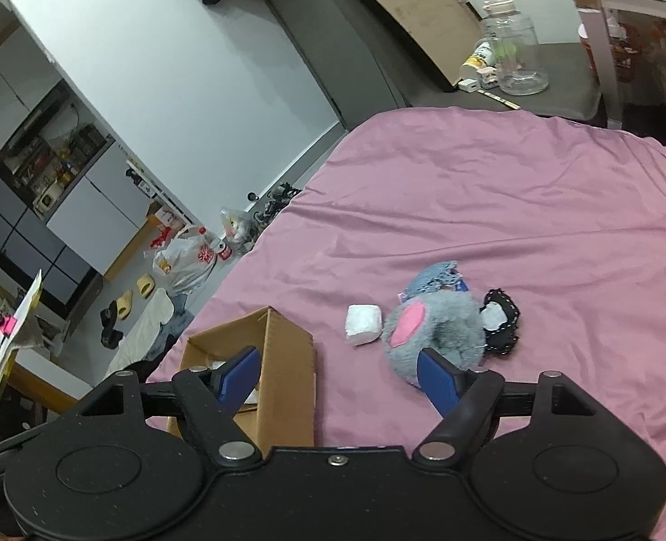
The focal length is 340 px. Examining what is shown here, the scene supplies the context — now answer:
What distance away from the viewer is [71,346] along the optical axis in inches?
83.22

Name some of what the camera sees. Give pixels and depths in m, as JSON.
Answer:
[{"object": "open cardboard box", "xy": [289, 371], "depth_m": 0.346}, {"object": "grey plush toy", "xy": [438, 330], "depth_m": 0.276}, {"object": "white soft packet", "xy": [363, 324], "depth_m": 0.379}]

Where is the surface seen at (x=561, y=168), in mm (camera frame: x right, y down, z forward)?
(312, -139, 376)

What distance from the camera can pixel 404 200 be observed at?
505 millimetres

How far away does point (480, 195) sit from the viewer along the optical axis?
1.424ft

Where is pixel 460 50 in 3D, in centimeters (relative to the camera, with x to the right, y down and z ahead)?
(33.3, -57.9, 71.7)

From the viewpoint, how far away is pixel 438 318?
27.4 centimetres

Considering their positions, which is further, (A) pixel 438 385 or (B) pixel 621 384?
(B) pixel 621 384

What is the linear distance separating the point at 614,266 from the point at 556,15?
81.4cm

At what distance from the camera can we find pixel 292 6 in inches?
46.96

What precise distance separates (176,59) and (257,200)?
2.591ft

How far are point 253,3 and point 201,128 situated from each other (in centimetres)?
67.0

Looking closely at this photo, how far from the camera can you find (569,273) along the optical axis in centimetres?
29.9

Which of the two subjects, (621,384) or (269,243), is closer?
(621,384)

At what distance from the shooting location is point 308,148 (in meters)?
1.70

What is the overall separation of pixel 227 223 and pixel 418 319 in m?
1.28

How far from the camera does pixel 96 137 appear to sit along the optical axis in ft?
6.72

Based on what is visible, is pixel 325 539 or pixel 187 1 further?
pixel 187 1
